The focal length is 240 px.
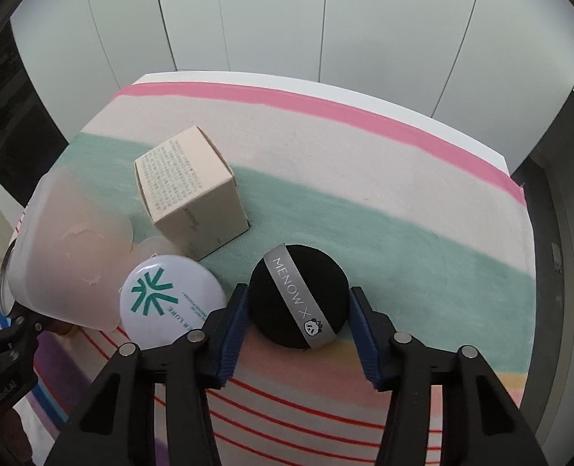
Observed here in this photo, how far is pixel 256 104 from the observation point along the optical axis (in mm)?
204

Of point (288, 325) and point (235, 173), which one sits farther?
point (235, 173)

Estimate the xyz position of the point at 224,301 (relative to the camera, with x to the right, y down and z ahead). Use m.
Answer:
(-0.030, 0.032, 0.107)

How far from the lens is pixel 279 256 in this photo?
0.397ft

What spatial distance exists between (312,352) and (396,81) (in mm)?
887

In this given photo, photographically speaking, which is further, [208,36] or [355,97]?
[208,36]

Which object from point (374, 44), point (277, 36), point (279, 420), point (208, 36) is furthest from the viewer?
point (208, 36)

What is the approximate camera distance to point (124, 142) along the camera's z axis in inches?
7.57

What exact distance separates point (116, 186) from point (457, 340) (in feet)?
0.91

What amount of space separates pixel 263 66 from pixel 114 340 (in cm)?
108.4

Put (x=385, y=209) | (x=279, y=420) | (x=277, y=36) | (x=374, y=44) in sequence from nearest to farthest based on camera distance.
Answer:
1. (x=279, y=420)
2. (x=385, y=209)
3. (x=374, y=44)
4. (x=277, y=36)

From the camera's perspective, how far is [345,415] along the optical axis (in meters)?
0.09

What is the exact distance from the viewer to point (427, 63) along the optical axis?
0.53 m

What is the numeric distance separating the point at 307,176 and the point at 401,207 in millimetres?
69

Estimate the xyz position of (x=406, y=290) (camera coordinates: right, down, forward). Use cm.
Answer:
(6.9, 3.4, 12.4)

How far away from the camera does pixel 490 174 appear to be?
0.546ft

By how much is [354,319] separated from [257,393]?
6.3 cm

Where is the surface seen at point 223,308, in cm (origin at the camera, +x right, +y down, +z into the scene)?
(-2.8, 3.3, 10.0)

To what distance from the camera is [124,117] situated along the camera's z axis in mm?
217

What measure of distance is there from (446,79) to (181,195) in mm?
871

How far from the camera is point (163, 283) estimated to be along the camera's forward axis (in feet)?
0.32

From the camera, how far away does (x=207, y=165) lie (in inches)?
4.01

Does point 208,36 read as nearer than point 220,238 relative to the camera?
No
